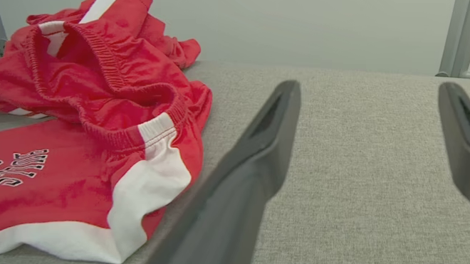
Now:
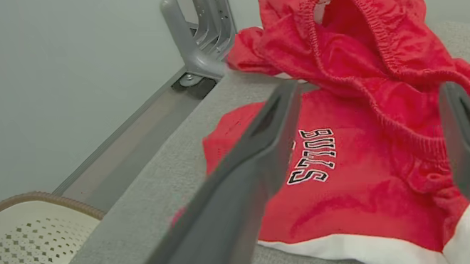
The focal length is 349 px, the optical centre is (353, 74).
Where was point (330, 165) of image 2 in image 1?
[30, 174]
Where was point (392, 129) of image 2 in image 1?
[92, 132]
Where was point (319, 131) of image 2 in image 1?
[35, 151]
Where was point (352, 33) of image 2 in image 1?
[83, 61]
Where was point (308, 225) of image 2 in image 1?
out of view
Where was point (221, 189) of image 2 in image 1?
on the gripper
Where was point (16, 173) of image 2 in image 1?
out of view
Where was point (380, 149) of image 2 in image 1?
[92, 157]
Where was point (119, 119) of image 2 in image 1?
out of view
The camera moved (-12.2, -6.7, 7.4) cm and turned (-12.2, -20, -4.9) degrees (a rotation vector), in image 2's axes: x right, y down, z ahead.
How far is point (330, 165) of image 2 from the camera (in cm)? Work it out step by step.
In image 1: (30, 174)
Lens distortion: too large to triangulate
Depth ≈ 24.1 cm
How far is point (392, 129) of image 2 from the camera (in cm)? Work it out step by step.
In image 1: (92, 132)
Lens distortion: too large to triangulate
Depth ≈ 23.5 cm
